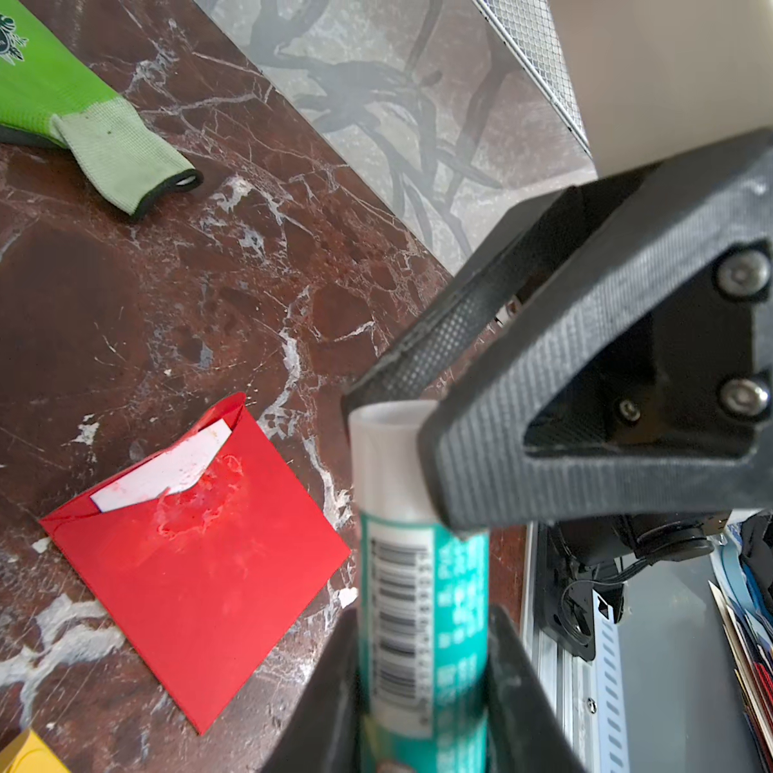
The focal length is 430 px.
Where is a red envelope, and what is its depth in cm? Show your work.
Location: (203, 569)
Opposite edges: (143, 460), (273, 646)
Span in pixels = sqrt((273 - 143)**2 + (646 - 460)**2) = 227 px
Physical span ~ 10.9 cm
Distance from the camera = focal length * physical span / span in pixels = 430 * 10.9 / 227 = 20.6 cm
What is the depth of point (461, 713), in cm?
6.3
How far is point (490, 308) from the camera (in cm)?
9.6
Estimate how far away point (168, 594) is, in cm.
19.9
